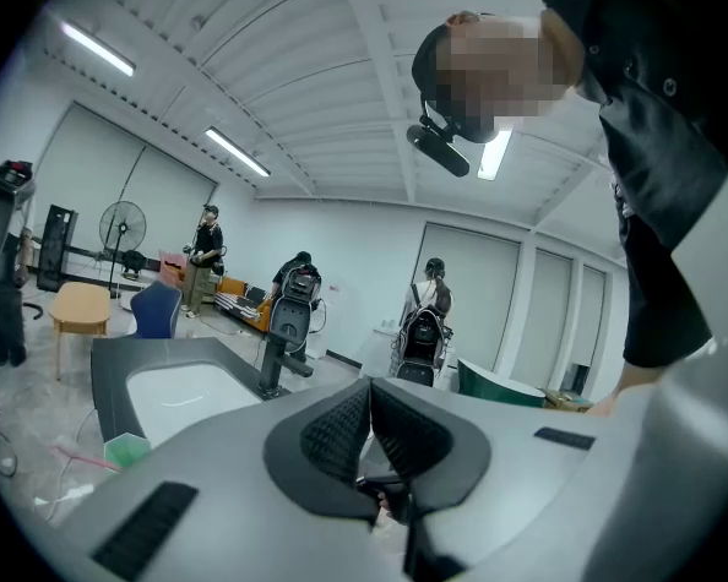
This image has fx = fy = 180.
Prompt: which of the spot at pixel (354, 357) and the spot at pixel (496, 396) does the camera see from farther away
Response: spot at pixel (354, 357)

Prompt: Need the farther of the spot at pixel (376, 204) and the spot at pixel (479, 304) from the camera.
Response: spot at pixel (376, 204)

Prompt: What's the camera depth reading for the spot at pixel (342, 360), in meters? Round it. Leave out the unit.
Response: 2.9

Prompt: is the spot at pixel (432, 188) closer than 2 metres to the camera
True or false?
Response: False.

